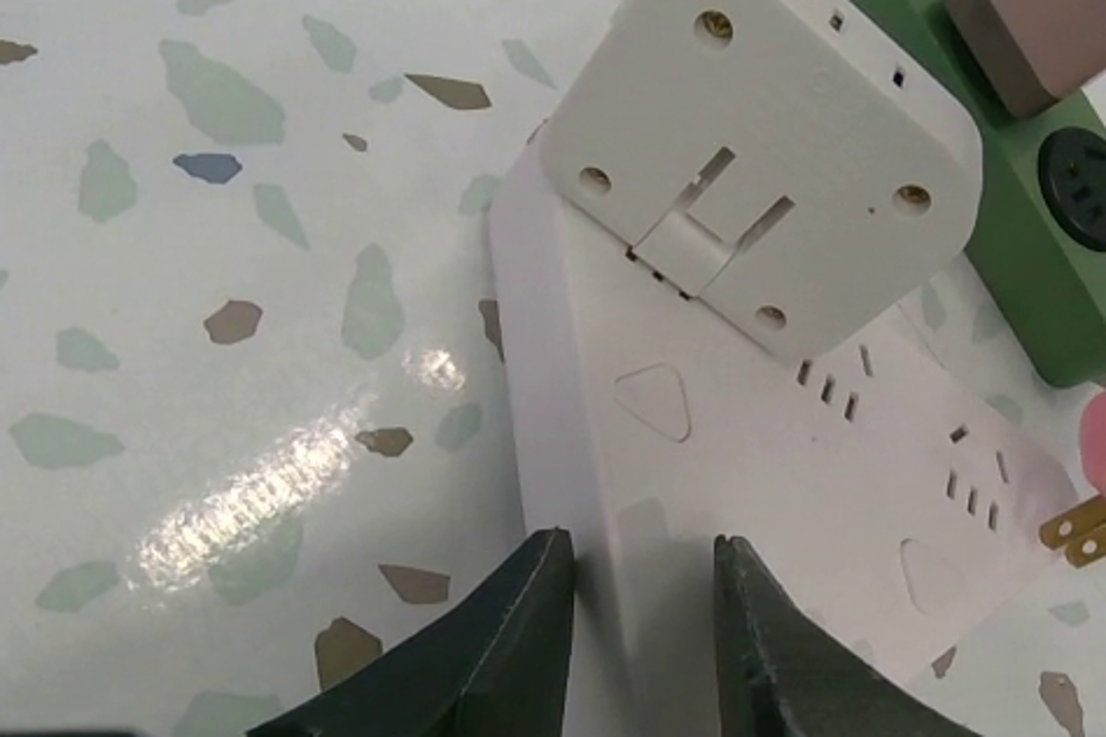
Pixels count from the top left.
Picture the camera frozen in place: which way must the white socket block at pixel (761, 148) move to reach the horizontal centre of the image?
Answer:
left
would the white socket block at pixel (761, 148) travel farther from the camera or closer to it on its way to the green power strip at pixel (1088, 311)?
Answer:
farther
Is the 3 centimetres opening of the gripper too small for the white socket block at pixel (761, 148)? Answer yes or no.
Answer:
Yes
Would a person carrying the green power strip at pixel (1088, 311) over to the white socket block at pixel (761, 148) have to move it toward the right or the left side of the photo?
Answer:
left
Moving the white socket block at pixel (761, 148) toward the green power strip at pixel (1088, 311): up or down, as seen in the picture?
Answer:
down
